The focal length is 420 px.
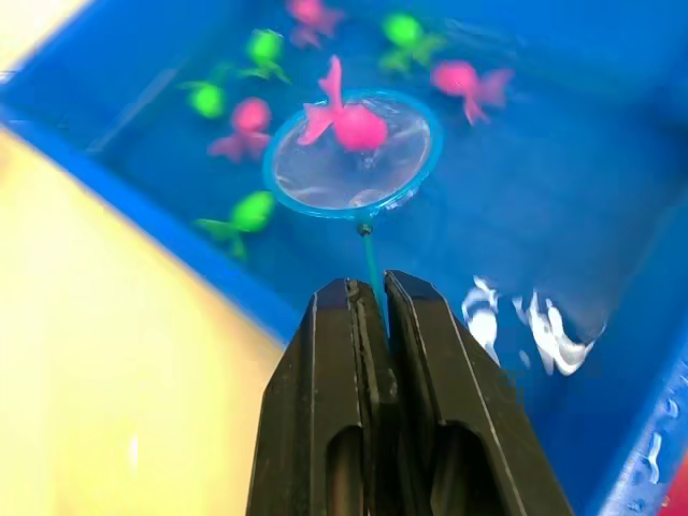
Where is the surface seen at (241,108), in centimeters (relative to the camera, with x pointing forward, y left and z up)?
(23.5, 5.8, 8.2)

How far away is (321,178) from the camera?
17.8 cm

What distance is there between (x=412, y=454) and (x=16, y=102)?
10.20 inches

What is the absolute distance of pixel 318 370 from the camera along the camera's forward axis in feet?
0.202

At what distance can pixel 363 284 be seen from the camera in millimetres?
84

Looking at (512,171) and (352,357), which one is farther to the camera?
(512,171)

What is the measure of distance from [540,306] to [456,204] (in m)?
0.055

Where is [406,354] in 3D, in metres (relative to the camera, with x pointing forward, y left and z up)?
(0.067, -0.010, -0.016)

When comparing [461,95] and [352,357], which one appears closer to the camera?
[352,357]

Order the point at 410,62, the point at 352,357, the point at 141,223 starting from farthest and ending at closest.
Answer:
1. the point at 410,62
2. the point at 141,223
3. the point at 352,357

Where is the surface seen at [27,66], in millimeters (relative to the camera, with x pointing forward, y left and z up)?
(214, 163, 97)

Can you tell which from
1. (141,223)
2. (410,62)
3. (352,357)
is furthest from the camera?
(410,62)

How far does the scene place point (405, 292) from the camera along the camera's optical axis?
0.253 ft

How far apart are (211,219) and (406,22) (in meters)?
0.147

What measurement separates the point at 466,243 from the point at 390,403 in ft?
0.424

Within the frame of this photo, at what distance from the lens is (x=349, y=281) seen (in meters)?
0.086

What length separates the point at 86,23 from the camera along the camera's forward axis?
226mm

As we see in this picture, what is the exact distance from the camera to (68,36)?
22.3cm

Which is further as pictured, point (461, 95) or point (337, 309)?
point (461, 95)

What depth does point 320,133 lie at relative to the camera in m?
0.186

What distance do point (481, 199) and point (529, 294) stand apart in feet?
0.152

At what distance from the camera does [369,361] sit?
0.065 metres

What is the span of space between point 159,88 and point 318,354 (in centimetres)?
25.4
